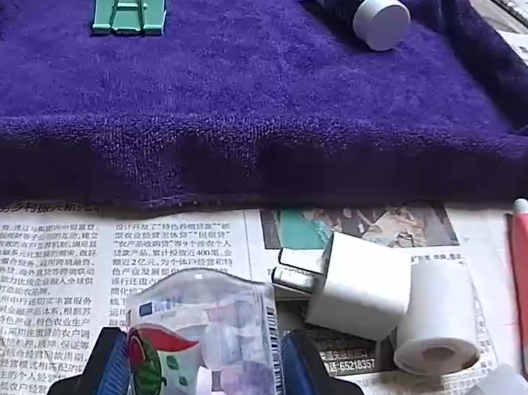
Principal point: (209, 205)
Using a camera-centered coordinate system with x right, y forward, z up, where is the green binder clip, in cm? -4.4, 24.6, 12.5
Determine the 3D coordinates of the white charger in the camera frame, defined as x right, y forward, z up, and express them in cm. 4.8, 13.3, -2.0
Determine the vector, in cm, from the camera's origin to the white roll, with components along x right, y forward, z up. 7.2, 12.7, -3.2
